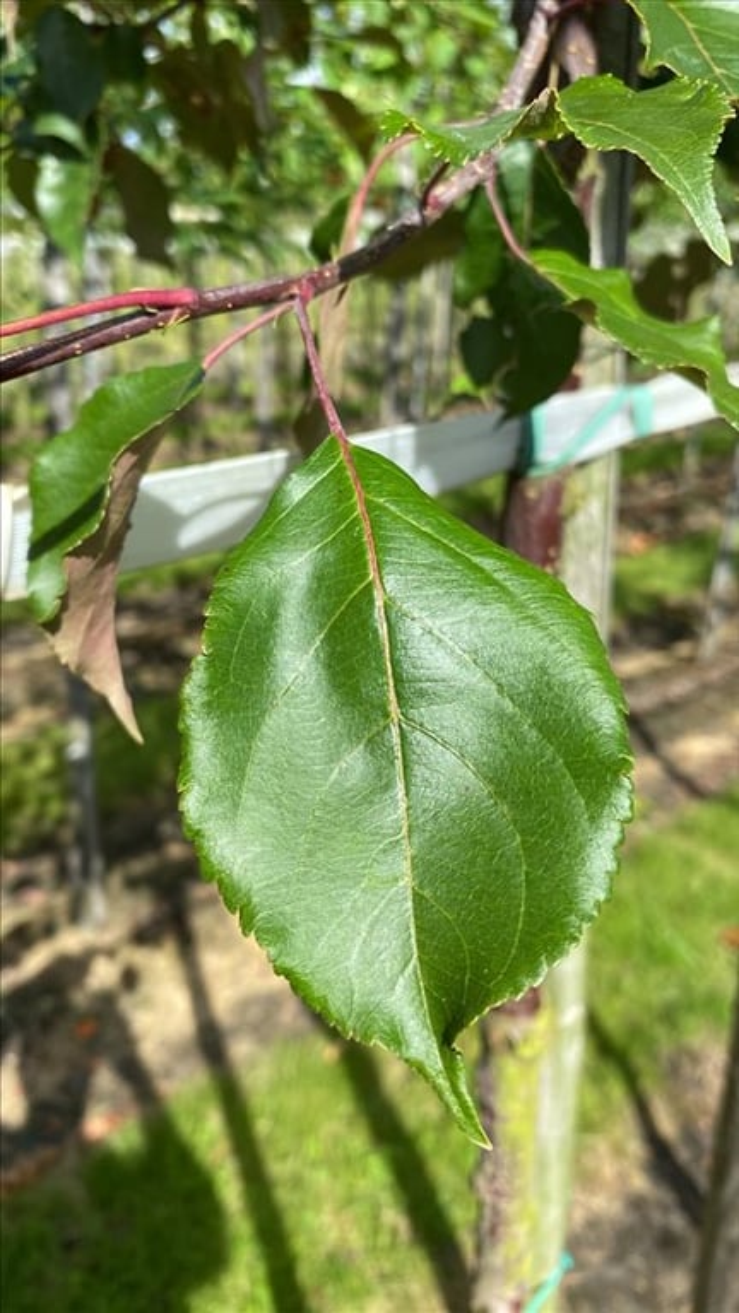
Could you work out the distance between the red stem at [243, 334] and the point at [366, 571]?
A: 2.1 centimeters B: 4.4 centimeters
B: 4.4 centimeters
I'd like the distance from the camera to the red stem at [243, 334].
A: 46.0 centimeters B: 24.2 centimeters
B: 24.2 centimeters
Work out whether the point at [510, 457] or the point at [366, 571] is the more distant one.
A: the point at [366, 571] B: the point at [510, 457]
B: the point at [510, 457]
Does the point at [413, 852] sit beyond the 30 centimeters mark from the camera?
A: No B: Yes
A: No
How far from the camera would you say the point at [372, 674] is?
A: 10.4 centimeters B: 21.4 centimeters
B: 21.4 centimeters
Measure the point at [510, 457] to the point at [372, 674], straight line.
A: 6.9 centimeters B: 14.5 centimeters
B: 14.5 centimeters
